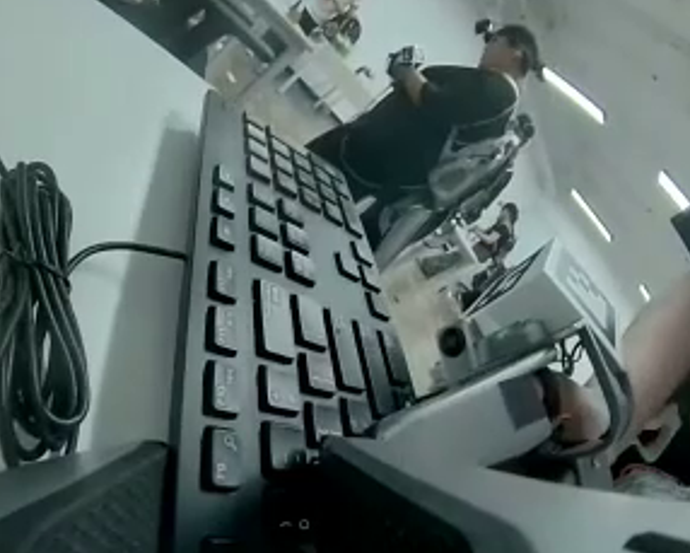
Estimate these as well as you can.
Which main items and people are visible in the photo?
The photo shows a keyboard, a bundled cable, gripper jaws, ceiling lights, a person's bare arm and people in the background.
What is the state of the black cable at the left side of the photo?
Coiled and bundled
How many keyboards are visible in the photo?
There is one keyboard visible in the photo.
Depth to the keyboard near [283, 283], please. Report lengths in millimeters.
141 millimetres
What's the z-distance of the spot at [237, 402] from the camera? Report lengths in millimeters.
104 millimetres
